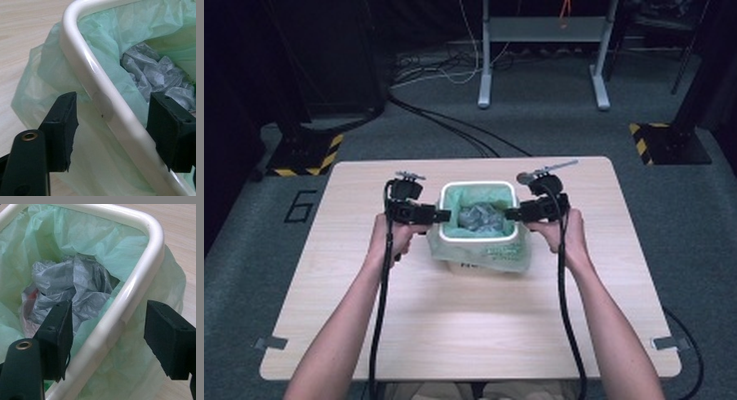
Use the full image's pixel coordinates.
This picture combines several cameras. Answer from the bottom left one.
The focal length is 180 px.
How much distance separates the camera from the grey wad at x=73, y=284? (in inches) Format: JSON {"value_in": 7.3}
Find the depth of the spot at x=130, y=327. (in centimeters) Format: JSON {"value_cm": 9.6}
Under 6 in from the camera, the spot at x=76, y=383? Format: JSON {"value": true}
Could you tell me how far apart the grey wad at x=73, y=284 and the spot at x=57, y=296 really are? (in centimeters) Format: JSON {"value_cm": 2.0}
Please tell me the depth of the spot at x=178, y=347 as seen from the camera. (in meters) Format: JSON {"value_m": 0.068}
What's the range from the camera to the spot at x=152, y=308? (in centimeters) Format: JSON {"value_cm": 8.5}
